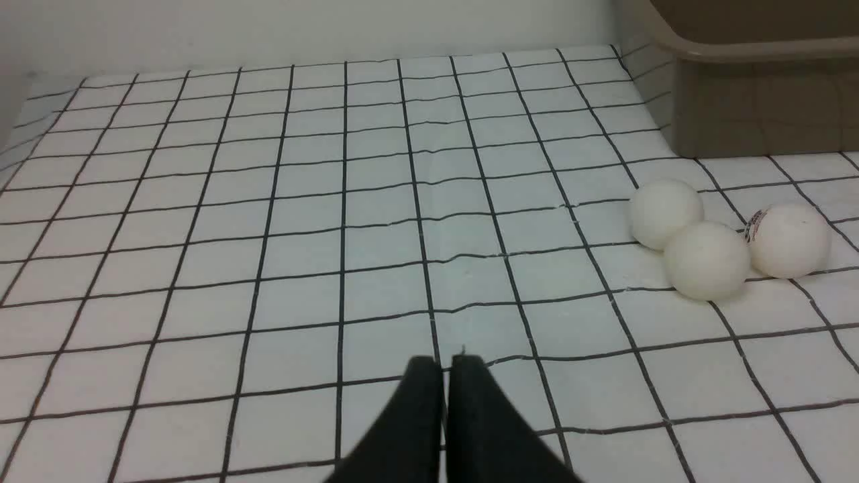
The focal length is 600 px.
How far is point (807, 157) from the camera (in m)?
0.40
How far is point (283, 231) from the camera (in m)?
0.36
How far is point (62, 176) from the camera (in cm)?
41.4
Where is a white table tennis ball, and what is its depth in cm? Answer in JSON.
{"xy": [788, 233], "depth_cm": 29.4}
